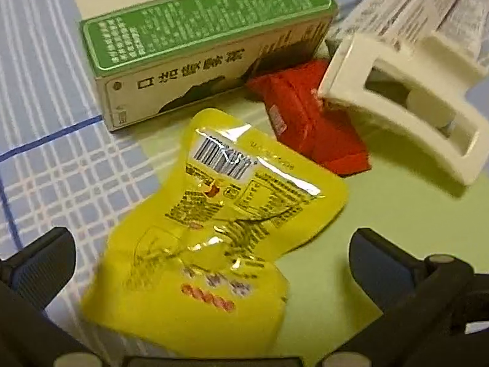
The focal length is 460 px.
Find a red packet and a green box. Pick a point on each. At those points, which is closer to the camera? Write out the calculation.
Red packet: at (318, 132), depth ≈ 20.5 cm
Green box: at (164, 54), depth ≈ 18.3 cm
Comparison: 18.3 < 20.5
Answer: green box
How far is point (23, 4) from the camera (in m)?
0.269
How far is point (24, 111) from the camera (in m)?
0.228
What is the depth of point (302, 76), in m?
0.219
